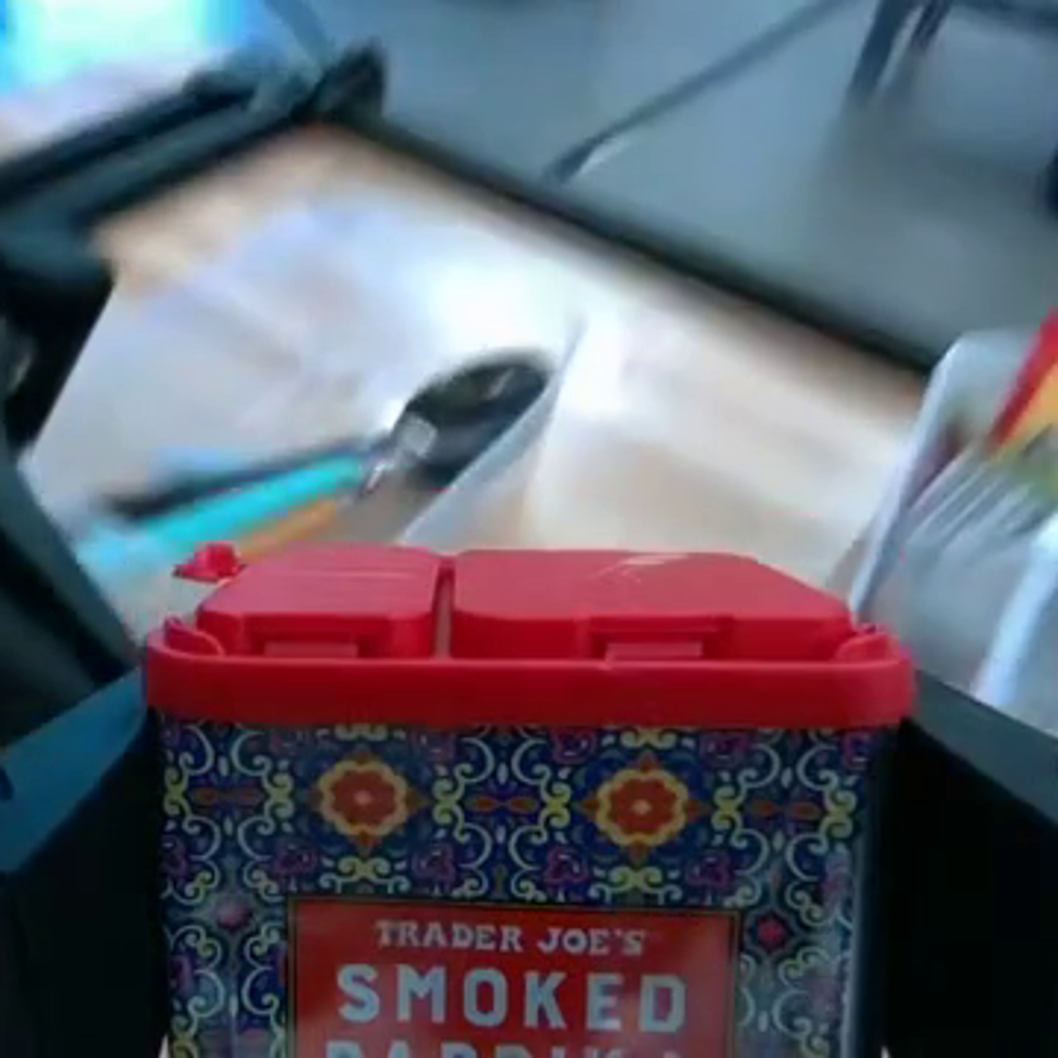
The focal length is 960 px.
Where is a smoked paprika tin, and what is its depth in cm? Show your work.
Position in the image: (524, 750)
Opposite edges: (166, 802), (871, 802)
Size in the image = 871 - 166 = 705 px
Real size ~ 5.5 cm
Distance = focal length * real size / size in the image = 960 * 5.5 / 705 = 7.5 cm
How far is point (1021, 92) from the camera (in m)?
2.832
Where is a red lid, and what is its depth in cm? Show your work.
Position in the image: (360, 633)
Opposite edges: (154, 633), (889, 638)
Size in the image = sqrt((889 - 154)**2 + (638 - 633)**2) = 735 px
Real size ~ 6.0 cm
Distance = focal length * real size / size in the image = 960 * 6.0 / 735 = 7.8 cm
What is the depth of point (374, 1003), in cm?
7.7
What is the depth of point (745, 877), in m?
0.073
